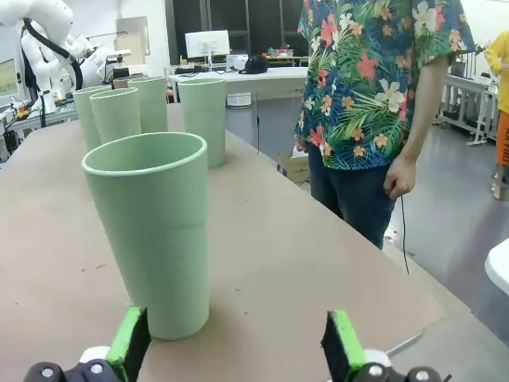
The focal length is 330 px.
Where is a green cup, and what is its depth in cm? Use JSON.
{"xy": [147, 177], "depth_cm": 19.5}
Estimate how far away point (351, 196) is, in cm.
82.1
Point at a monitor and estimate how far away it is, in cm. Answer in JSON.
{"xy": [3, 73], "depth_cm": 284.5}
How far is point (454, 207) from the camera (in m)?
2.122
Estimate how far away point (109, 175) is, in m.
0.195
